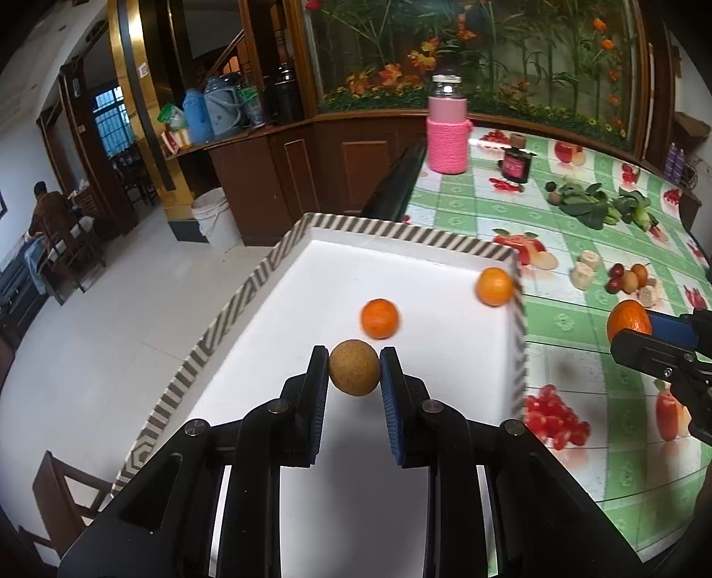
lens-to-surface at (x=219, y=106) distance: 40 inches
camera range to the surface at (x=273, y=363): 8 inches
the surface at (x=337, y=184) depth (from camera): 56 inches
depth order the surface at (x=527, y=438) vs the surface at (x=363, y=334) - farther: The surface at (x=363, y=334)
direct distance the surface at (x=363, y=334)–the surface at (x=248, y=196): 58 inches
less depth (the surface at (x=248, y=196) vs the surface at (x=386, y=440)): The surface at (x=386, y=440)
